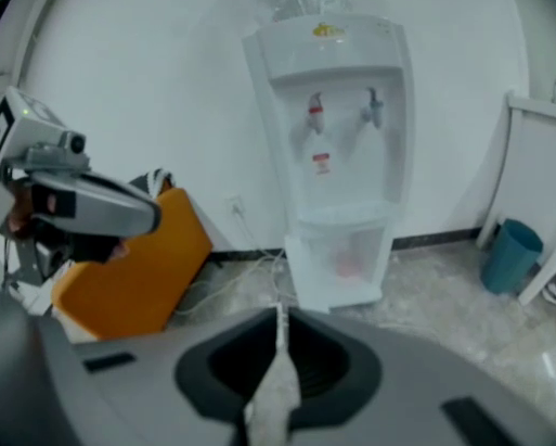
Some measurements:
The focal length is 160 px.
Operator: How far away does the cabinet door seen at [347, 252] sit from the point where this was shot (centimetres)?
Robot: 64.2 cm
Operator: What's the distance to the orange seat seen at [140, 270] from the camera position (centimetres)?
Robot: 47.9 cm
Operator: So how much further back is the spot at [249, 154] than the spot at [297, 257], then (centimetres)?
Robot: 25.6 cm
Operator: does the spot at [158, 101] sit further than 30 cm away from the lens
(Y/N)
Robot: Y
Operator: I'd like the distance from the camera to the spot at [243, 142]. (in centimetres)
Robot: 58.8 cm
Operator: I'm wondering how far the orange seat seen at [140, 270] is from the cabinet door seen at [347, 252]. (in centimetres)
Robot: 81.4 cm
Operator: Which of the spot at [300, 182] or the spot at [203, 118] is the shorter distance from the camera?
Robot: the spot at [300, 182]
